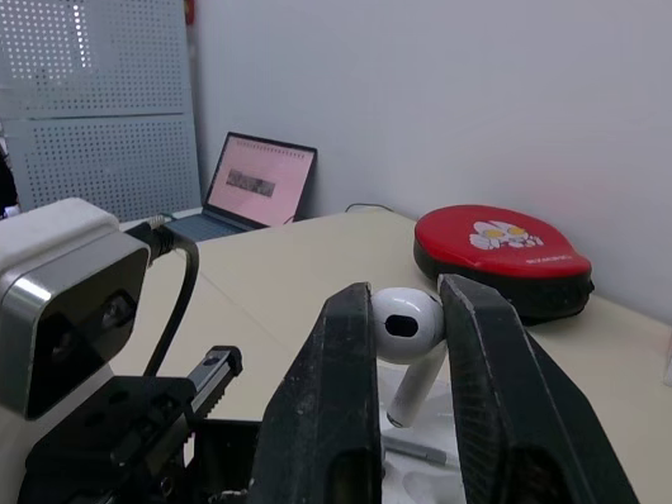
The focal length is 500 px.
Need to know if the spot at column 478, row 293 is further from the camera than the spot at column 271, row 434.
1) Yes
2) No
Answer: 1
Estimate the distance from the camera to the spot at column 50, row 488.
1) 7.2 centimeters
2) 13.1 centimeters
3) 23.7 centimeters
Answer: 2
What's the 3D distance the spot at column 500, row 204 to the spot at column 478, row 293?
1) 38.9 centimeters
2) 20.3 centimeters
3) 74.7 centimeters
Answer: 3
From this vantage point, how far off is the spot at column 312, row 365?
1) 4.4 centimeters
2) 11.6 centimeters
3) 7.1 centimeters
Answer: 3
